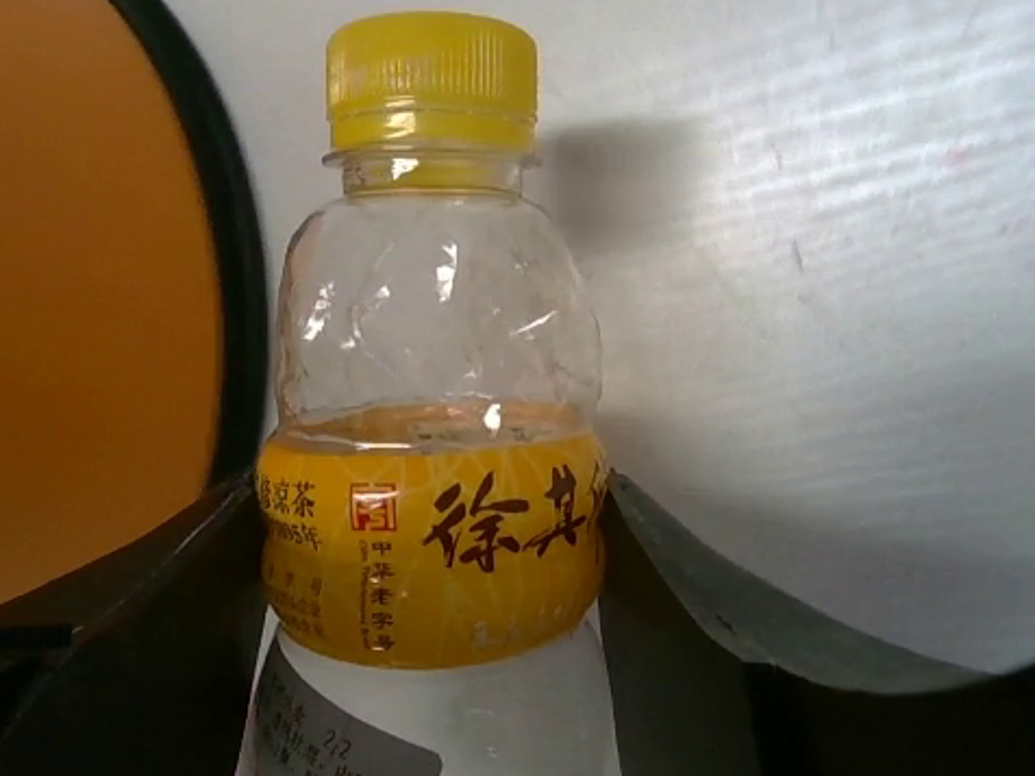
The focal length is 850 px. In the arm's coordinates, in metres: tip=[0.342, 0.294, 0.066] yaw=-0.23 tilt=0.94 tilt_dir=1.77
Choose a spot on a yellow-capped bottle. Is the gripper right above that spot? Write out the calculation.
Yellow-capped bottle: pixel (427, 757)
Going straight down, the gripper lands at: (545, 464)
Error right in the image ≈ 0.020 m, ignoring height (the point only appears left of the landing spot because of the viewpoint)
Error up in the image ≈ -0.028 m
Image right, in the arm's axes = (cos(yaw), sin(yaw)) = (cos(-0.23), sin(-0.23)) = (0.974, -0.228)
Image up, in the arm's axes = (-sin(yaw), cos(yaw)) = (0.228, 0.974)
Move = error right × image right + error up × image up = 0.020 × (0.974, -0.228) + (-0.028) × (0.228, 0.974) = (0.013, -0.032) m
Target = tip + move = (0.342, 0.294) + (0.013, -0.032) = (0.355, 0.262) m
Distance to move = √(0.013² + (-0.032)²) = 0.035 m
Lined up (within 0.02 m)? 0.035 ≥ 0.02, so no
